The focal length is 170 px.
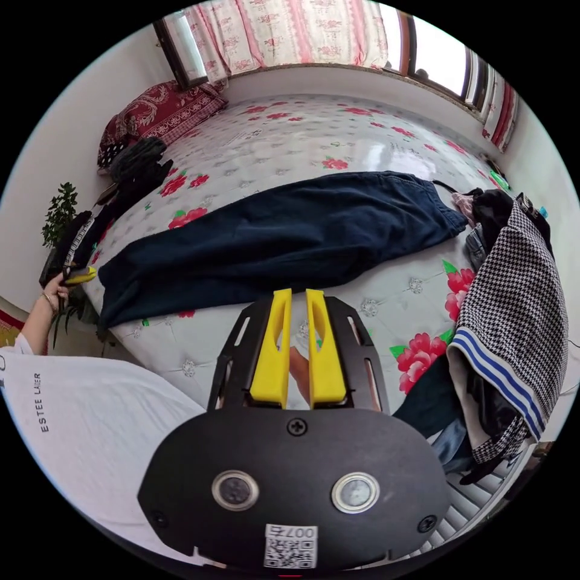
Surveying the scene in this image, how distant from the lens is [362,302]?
36.3 cm

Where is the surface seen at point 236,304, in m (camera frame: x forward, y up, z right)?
(0.384, -0.018, -0.126)

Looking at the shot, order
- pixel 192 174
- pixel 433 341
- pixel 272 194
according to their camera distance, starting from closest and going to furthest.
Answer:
pixel 433 341 < pixel 272 194 < pixel 192 174

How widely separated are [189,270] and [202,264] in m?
0.046

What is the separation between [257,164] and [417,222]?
2.122 feet

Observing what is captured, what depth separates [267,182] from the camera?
0.531m

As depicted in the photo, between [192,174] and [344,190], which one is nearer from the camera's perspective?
[344,190]

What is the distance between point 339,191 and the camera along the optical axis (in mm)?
423

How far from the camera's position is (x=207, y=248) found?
1.397 ft

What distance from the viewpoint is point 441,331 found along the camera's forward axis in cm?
31.8

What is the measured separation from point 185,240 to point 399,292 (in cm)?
62.5

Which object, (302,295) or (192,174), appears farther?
(192,174)

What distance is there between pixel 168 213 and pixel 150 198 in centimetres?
32.6

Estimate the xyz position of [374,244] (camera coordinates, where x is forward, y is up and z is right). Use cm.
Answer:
(37.0, 12.4, 20.2)

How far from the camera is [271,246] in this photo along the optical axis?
0.407 m

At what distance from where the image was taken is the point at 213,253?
1.376 ft

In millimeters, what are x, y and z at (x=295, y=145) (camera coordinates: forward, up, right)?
(623, 717, 23)

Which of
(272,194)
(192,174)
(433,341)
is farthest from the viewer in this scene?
(192,174)

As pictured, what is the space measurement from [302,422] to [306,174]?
688 mm

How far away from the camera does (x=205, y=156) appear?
705 millimetres

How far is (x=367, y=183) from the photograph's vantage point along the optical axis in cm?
43.7

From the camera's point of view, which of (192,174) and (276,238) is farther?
(192,174)

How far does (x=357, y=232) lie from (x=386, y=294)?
16.7 cm
